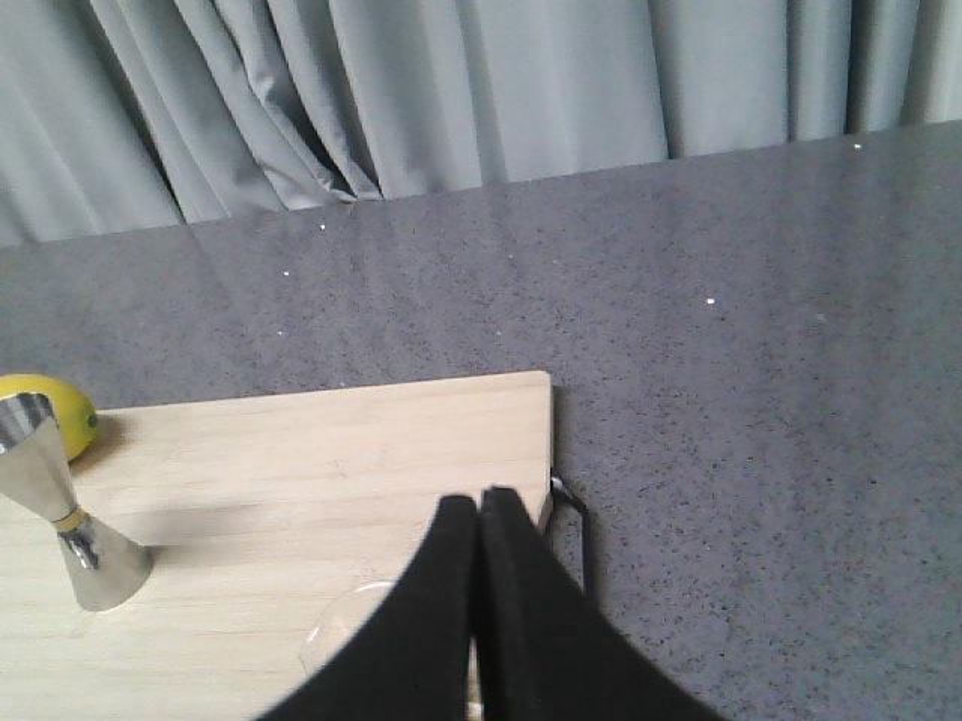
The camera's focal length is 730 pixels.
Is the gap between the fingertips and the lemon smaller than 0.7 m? Yes
